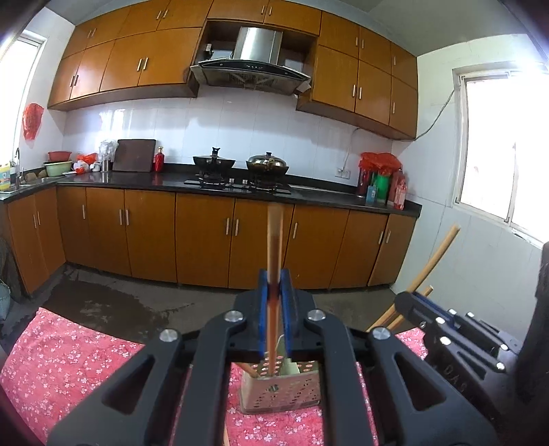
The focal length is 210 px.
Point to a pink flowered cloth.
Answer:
[69,360]

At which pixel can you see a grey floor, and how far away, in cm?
[137, 302], 117.9 cm

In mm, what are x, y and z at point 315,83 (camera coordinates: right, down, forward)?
(322, -1067, 1324)

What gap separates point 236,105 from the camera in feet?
5.339

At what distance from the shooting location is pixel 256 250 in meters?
1.434

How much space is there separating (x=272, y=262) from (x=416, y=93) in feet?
7.811

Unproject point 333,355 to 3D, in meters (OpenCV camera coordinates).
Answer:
(0.020, 0.043, 0.057)

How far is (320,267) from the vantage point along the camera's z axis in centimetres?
157.2

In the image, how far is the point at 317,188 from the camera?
6.417 ft

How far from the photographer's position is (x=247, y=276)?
1.489 meters

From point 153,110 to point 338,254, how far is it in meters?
2.049

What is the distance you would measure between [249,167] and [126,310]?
1.354 m

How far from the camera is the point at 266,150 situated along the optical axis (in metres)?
1.794

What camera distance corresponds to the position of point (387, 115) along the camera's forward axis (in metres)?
1.485

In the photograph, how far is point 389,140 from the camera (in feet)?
6.415

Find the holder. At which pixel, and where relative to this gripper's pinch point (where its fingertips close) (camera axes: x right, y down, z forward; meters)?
(280, 391), offset (0.009, 0.179, 0.076)

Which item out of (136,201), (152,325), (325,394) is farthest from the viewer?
(136,201)

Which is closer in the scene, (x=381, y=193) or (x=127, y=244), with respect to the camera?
(x=127, y=244)

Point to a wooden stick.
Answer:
(275,240)

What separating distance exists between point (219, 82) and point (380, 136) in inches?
66.50

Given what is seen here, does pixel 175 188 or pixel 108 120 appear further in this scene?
pixel 108 120
